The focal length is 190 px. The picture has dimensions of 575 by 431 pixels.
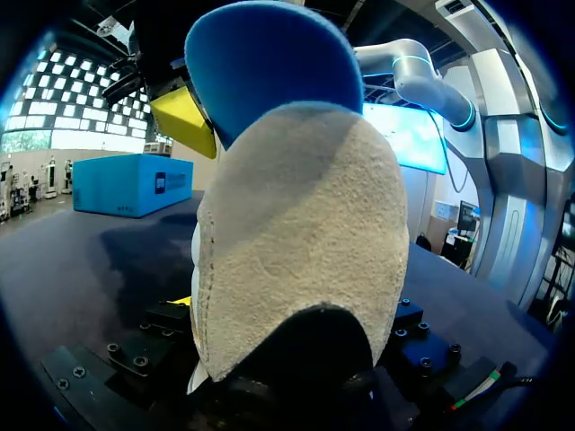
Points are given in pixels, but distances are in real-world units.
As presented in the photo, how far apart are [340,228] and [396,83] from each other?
1.677 ft

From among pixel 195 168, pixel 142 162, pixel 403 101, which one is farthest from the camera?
pixel 195 168

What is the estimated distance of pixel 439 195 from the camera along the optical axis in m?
2.184

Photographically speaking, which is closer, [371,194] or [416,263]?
[371,194]

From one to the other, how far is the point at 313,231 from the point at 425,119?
211.5cm

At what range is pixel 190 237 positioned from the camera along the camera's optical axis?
0.281 metres

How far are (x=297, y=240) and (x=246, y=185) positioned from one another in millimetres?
18

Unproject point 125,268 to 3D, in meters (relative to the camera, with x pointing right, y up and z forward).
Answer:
(-0.179, -0.054, 0.151)

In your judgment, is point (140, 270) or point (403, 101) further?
point (403, 101)

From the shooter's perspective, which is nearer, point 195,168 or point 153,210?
point 153,210

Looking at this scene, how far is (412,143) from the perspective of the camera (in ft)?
4.758

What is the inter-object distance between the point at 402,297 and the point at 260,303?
0.194 m

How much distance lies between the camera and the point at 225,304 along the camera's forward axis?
0.043 meters

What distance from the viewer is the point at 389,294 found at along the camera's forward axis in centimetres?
4.5

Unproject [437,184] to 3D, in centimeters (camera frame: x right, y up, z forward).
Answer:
(233.3, 54.4, 219.2)

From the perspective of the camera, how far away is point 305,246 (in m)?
0.043

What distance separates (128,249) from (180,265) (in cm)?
9.5

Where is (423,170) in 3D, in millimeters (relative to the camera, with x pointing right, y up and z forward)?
(1335, 483, 1445)

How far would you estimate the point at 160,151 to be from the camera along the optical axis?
3.253 metres

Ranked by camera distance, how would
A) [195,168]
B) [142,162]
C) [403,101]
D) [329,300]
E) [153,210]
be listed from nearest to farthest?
[329,300] → [142,162] → [153,210] → [403,101] → [195,168]

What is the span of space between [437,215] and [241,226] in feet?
10.292

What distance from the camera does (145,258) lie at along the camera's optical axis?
0.183m

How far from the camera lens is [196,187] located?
7.831 ft
